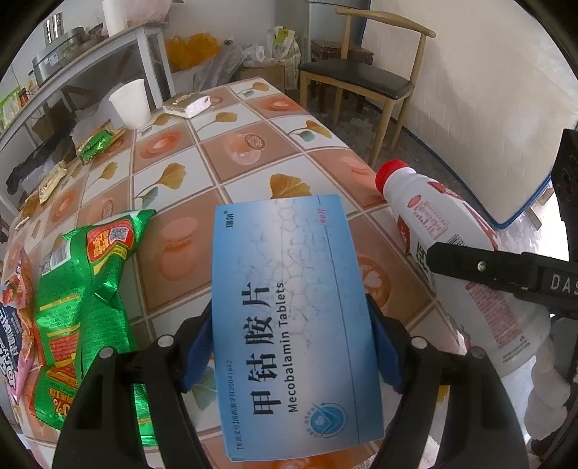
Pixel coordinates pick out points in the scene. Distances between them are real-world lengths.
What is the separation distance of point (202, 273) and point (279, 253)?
0.270 feet

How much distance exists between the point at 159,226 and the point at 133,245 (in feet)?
0.135

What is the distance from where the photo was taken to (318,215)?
11.9 cm

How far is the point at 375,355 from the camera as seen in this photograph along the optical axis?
0.084 m

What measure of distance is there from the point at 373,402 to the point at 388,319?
3.9cm

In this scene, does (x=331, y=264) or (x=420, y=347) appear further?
(x=331, y=264)

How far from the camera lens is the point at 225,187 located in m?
0.207

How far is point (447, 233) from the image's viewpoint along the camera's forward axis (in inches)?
4.17

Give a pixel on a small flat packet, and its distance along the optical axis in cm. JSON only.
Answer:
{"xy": [187, 104], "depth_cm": 28.8}

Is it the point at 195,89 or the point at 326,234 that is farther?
the point at 195,89

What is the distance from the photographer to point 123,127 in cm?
29.5

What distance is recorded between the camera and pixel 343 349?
86mm

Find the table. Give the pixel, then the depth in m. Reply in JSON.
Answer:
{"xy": [224, 158], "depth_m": 0.232}

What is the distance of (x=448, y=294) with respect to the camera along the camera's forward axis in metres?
0.106

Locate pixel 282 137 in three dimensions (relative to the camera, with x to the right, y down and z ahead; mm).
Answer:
(-7, -130, 254)

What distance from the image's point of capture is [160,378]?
53mm

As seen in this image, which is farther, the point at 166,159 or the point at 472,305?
the point at 166,159

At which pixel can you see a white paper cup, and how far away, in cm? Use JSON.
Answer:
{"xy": [130, 102], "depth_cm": 25.2}

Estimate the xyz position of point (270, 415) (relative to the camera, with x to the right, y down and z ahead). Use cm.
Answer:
(-0.7, 7.1, 7.0)

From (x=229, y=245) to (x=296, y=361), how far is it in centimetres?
6.4
